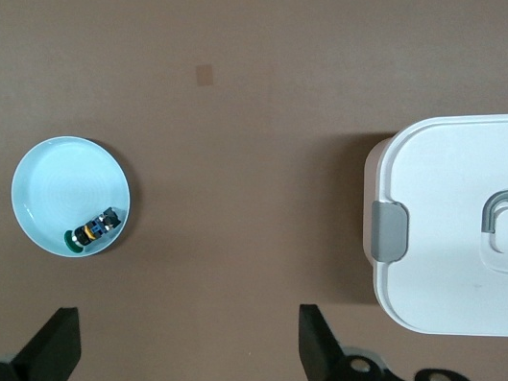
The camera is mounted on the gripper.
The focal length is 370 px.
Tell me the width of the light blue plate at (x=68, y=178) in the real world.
18.3 cm.
